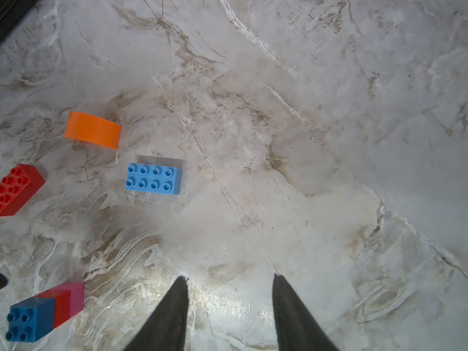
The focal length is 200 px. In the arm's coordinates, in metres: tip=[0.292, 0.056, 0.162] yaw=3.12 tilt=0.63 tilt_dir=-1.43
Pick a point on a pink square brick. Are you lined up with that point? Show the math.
Pink square brick: pixel (74, 286)
Going straight down, the gripper lands at: (246, 238)
Error right in the picture ≈ -0.218 m
Error up in the picture ≈ -0.060 m
Picture right, in the arm's axes = (cos(yaw), sin(yaw)) = (cos(3.12), sin(3.12)) = (-1.000, 0.022)
Picture up, in the arm's axes = (-sin(yaw), cos(yaw)) = (-0.022, -1.000)
Move = error right × picture right + error up × picture up = -0.218 × (-1.000, 0.022) + (-0.060) × (-0.022, -1.000) = (0.219, 0.055) m
New position = tip + move = (0.292, 0.056) + (0.219, 0.055) = (0.511, 0.111) m
Length of the move = √(0.219² + 0.055²) = 0.226 m
Lined up (within 0.02 m)? 0.226 ≥ 0.02, so no
